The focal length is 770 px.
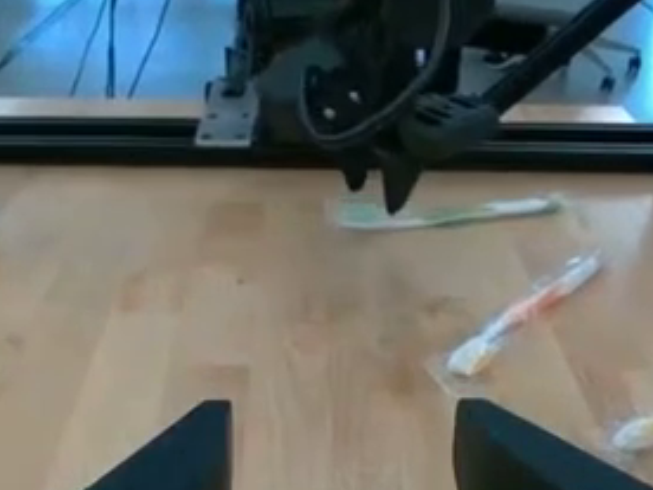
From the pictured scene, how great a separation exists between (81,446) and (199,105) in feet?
1.582

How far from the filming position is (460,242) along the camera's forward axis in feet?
1.881

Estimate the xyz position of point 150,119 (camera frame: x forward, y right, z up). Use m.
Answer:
(0.727, -0.168, 0.119)

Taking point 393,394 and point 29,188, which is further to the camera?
point 29,188

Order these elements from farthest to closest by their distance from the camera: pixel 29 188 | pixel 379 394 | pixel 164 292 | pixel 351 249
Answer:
pixel 29 188 > pixel 351 249 > pixel 164 292 > pixel 379 394

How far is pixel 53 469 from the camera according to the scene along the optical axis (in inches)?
14.30

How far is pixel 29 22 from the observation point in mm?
3867

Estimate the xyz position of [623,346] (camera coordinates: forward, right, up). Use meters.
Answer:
(0.469, 0.177, -0.061)

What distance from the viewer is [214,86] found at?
2.566ft

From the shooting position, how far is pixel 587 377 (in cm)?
44.2

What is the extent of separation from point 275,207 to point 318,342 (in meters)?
0.180

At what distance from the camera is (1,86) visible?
3.088m

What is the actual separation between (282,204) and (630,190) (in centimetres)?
29.1

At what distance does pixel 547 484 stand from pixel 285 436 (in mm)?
325

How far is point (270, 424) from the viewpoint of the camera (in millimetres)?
398

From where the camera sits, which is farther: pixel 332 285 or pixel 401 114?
pixel 332 285

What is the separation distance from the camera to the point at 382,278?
1.729ft

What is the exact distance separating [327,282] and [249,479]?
7.26 inches

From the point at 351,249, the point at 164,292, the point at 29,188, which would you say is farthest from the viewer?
the point at 29,188

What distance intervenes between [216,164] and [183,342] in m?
0.258

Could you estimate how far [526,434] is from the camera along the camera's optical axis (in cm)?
9.4

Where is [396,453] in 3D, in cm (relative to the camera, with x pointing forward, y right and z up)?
(38.4, 3.5, -10.5)

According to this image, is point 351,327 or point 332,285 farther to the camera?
point 332,285
